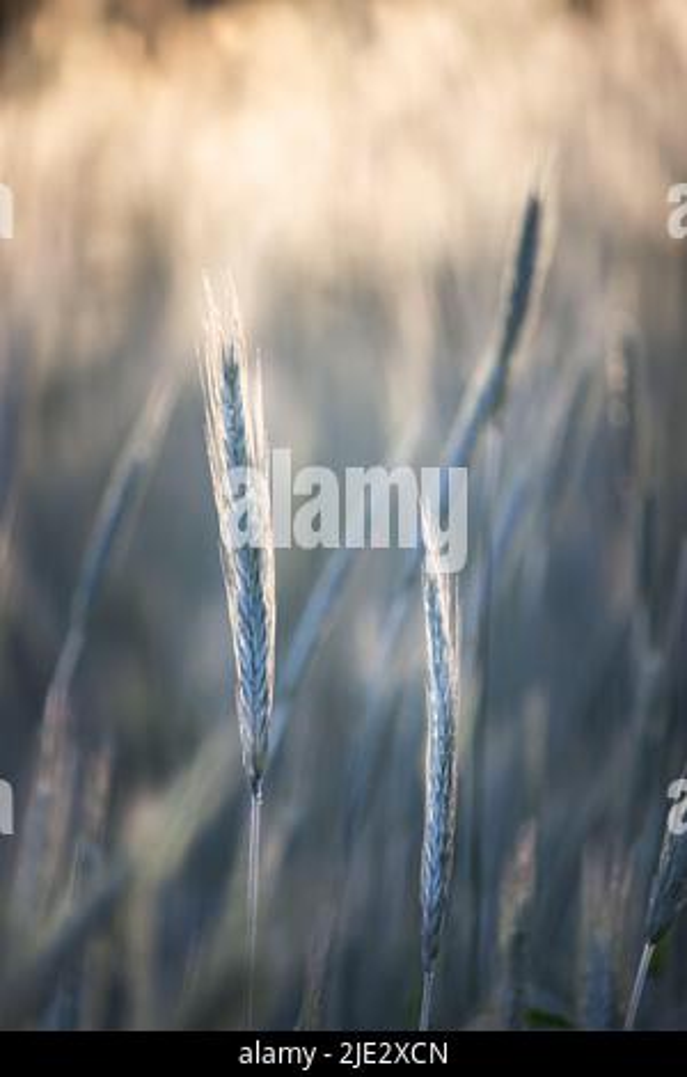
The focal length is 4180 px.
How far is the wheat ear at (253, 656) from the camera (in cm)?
81.8
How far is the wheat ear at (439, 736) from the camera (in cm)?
82.2
